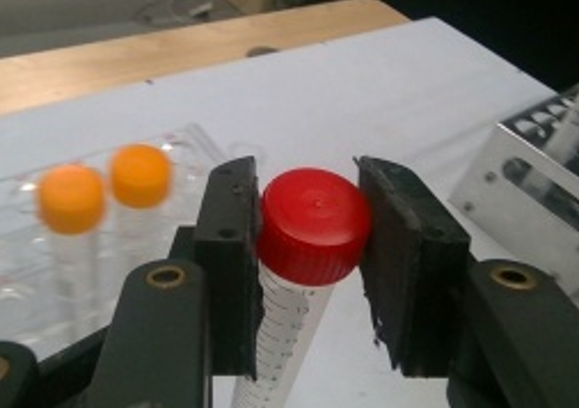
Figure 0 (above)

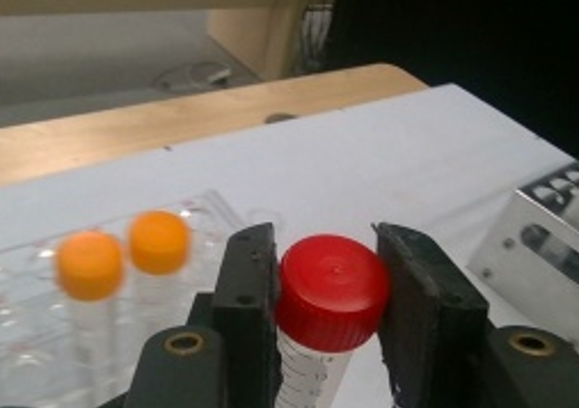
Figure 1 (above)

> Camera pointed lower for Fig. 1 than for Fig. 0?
no
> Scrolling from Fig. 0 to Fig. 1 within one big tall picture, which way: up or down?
up
